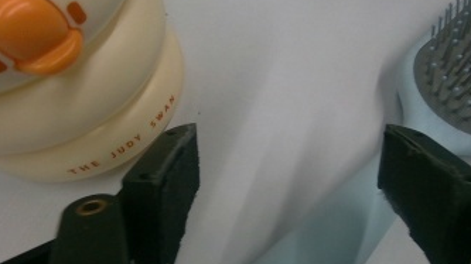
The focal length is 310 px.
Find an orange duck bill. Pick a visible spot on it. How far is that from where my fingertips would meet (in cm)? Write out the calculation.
Where the fingertips would meet: at (289, 145), depth ≈ 11.4 cm
Orange duck bill: at (30, 30), depth ≈ 7.2 cm
Forward = object depth - fingertip depth = 7.2 - 11.4 = -4.2 cm
Right of the fingertips ≈ -6.5 cm
Down from the fingertips ≈ -3.0 cm
Total distance = sqrt(forward^2 + right^2 + down^2) = sqrt((-4.2)^2 + (-6.5)^2 + (-3.0)^2) = 8.3 cm
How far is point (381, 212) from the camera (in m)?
0.12
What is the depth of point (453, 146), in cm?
13.8
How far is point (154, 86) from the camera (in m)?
0.13
